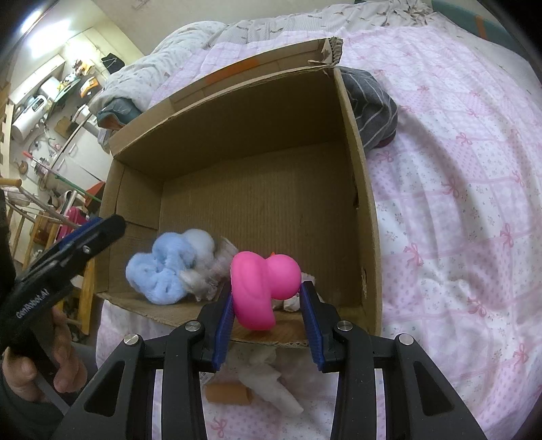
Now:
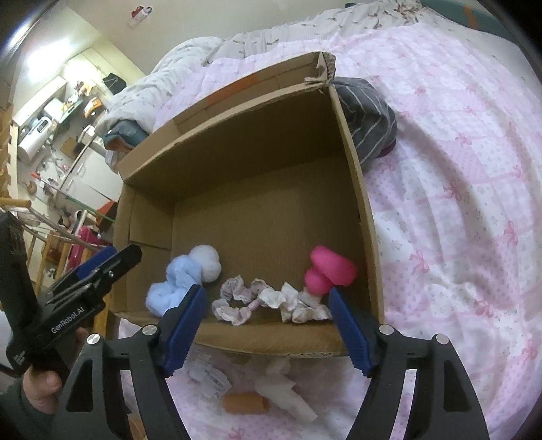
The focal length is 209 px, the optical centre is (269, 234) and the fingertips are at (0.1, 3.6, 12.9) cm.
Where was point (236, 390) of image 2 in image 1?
[218, 378]
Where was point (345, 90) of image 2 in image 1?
[348, 78]
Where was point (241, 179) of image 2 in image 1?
[234, 160]
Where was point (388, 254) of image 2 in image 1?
[382, 245]
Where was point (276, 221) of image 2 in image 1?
[268, 204]
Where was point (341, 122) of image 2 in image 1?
[345, 104]
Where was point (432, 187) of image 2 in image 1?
[430, 182]
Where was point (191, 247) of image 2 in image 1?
[183, 229]
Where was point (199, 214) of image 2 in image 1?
[189, 193]
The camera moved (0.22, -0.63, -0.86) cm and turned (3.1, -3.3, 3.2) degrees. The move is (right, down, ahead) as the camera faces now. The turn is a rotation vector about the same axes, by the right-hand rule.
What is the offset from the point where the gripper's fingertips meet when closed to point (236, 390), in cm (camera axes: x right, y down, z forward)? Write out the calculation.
In image 1: (218, 378)
Lens distortion: too large to triangulate
Depth ≈ 17.8 cm
Right of the camera ≈ -3.6 cm
Down from the camera ≈ 16.8 cm
Offset = (right, down, depth) - fingertips = (-3.6, 16.8, 17.8) - (0.1, 3.6, 12.9) = (-3.7, 13.2, 4.9) cm
Between the fingers? no
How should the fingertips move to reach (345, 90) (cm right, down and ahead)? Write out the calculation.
In image 1: (348, 78)
Lens distortion: too large to triangulate
Depth ≈ 18.4 cm
Right of the camera ≈ 8.6 cm
Down from the camera ≈ -16.5 cm
Offset = (right, down, depth) - fingertips = (8.6, -16.5, 18.4) - (0.1, 3.6, 12.9) = (8.5, -20.1, 5.5) cm
Between the fingers? no
